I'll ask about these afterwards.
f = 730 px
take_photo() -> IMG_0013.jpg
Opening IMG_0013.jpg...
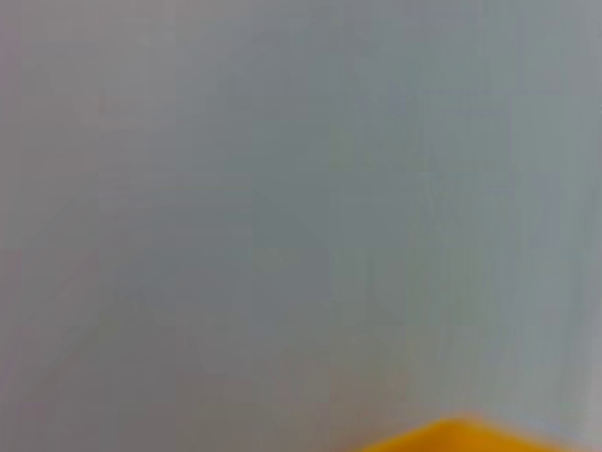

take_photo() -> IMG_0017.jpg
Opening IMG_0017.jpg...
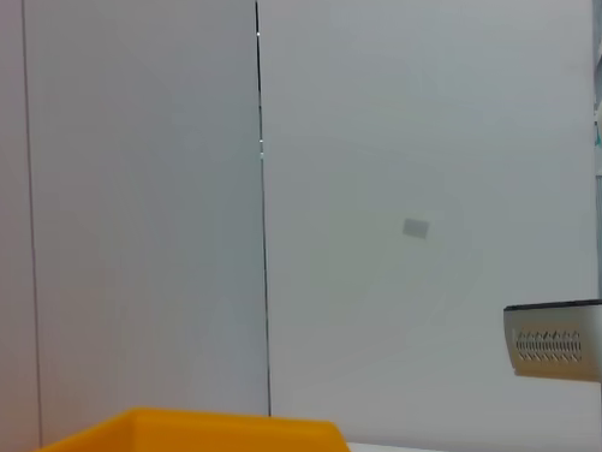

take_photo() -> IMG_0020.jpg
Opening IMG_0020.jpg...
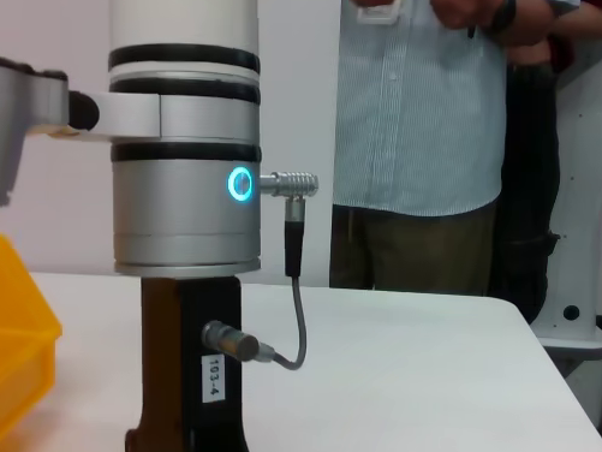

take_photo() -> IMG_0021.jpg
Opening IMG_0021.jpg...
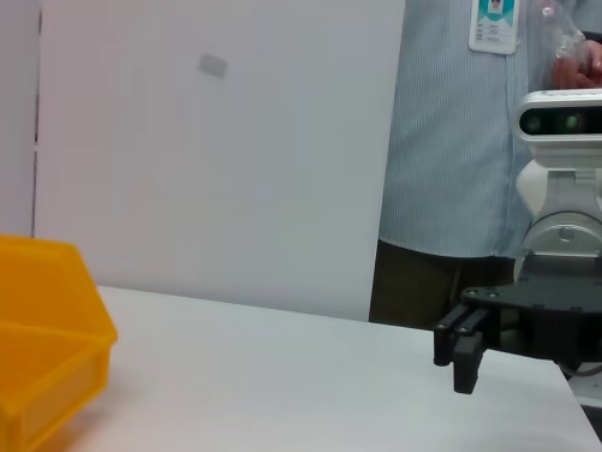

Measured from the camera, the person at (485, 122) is 100.6 centimeters away.
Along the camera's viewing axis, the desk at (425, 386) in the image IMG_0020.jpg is 55.5 centimeters out.
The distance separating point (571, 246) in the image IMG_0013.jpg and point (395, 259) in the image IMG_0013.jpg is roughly 29.7 centimeters.
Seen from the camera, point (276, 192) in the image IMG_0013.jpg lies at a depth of 42.4 centimeters.
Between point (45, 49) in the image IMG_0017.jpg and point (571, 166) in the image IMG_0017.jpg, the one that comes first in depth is point (45, 49) in the image IMG_0017.jpg.
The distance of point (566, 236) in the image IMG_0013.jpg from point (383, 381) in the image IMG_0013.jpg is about 29.3 centimeters.
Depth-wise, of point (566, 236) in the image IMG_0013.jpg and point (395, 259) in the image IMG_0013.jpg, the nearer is point (395, 259) in the image IMG_0013.jpg.
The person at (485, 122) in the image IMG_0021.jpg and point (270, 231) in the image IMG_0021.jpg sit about 36.7 centimeters from each other.
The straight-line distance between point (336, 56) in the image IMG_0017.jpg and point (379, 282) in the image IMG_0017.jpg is 28.1 centimeters.
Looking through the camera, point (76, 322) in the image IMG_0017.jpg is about 60.8 centimeters away.
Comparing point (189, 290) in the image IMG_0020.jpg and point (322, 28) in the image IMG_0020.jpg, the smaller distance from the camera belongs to point (189, 290) in the image IMG_0020.jpg.
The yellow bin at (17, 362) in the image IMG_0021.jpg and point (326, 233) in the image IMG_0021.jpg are 40.5 centimeters apart.
